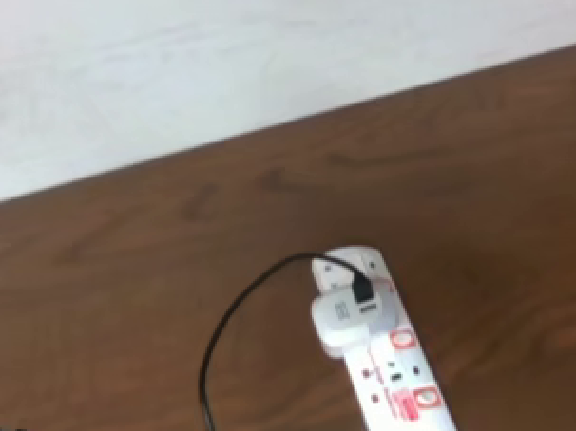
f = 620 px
Who is nearer to the camera, the point at [466, 418] or the point at [573, 126]? Answer in a sentence.
Answer:
In the comparison between the point at [466, 418] and the point at [573, 126], the closer to the camera is the point at [466, 418].
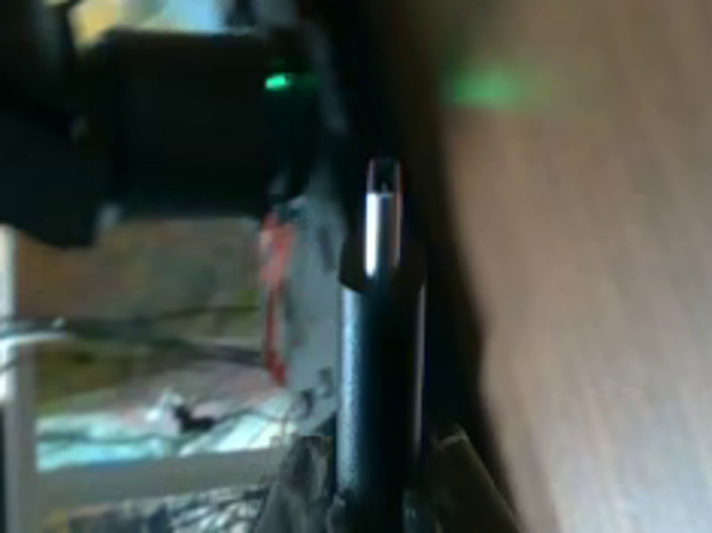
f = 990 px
Who is nearer to the camera, the point at [522, 107] or the point at [446, 361]? Answer in a sentence.
Answer:
In the comparison between the point at [522, 107] and the point at [446, 361], the closer to the camera is the point at [522, 107].
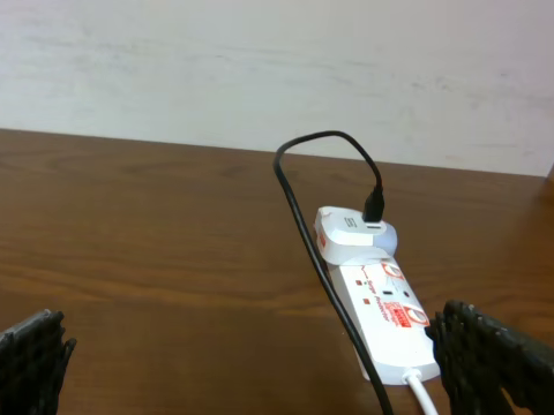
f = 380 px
Who is nearer to the camera, the point at [32, 152] or the point at [543, 306]? Answer in a sentence.
Answer:
In the comparison between the point at [32, 152] and the point at [543, 306], the closer to the camera is the point at [543, 306].
